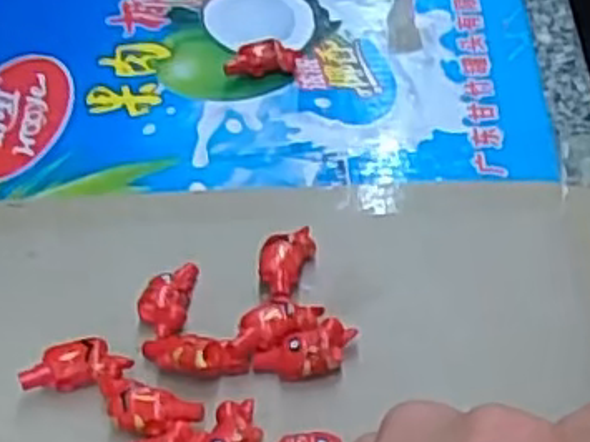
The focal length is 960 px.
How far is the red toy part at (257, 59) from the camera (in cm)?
47.7
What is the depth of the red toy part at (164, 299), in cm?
36.7
